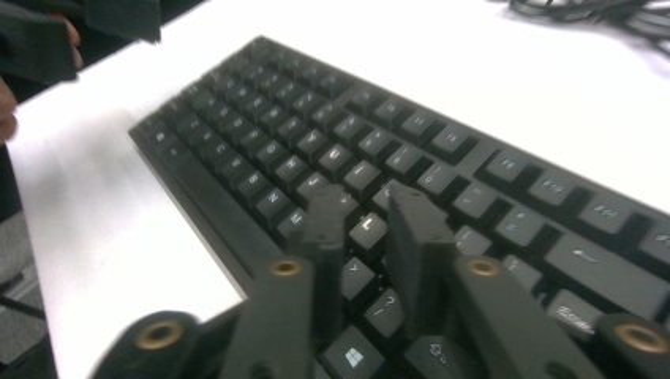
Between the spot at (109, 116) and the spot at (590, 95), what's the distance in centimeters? 34.8 cm
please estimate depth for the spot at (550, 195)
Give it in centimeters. 13.1 cm
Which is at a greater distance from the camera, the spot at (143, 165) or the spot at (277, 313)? the spot at (143, 165)
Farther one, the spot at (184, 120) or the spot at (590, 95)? the spot at (184, 120)
